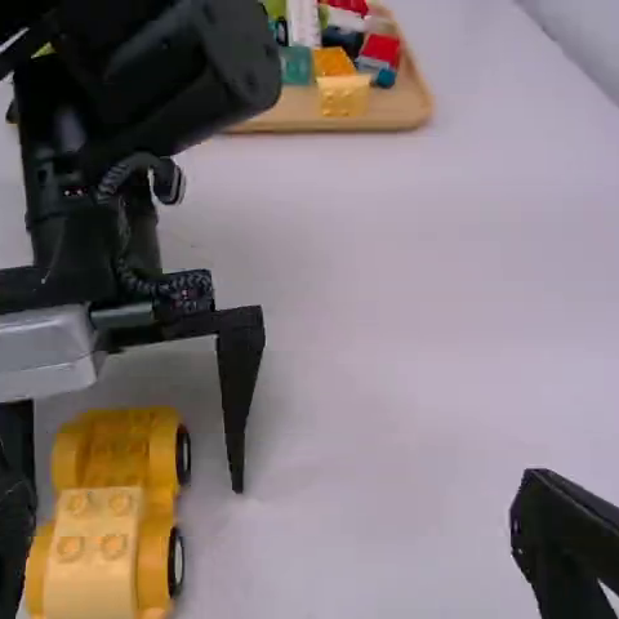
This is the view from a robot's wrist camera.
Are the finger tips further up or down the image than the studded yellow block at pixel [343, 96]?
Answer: down
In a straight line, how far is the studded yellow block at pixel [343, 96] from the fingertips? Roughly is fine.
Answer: 0.41 metres
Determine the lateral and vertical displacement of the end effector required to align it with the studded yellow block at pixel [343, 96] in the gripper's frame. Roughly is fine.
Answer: 0.06 metres right, 0.05 metres up
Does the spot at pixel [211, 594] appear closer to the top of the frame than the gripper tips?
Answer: no
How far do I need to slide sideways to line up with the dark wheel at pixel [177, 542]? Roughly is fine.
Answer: 0.04 metres left
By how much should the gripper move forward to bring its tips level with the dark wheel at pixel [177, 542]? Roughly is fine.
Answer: 0.08 metres
